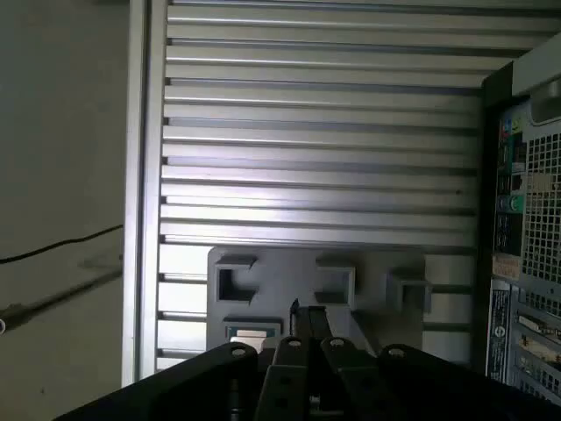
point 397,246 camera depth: 13.8 in
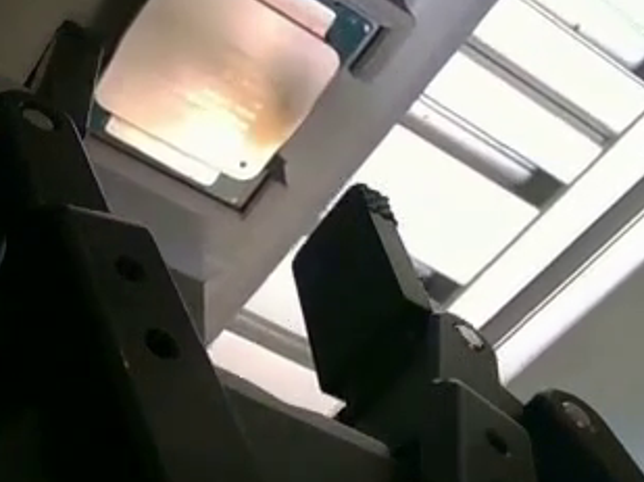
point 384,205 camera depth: 6.0 in
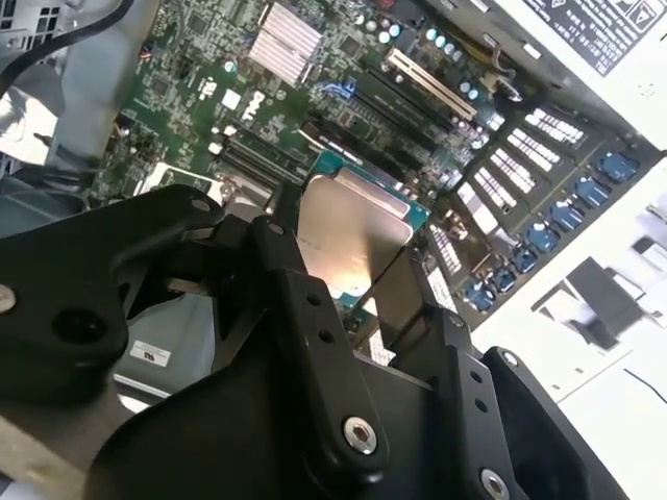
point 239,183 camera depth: 14.9 in
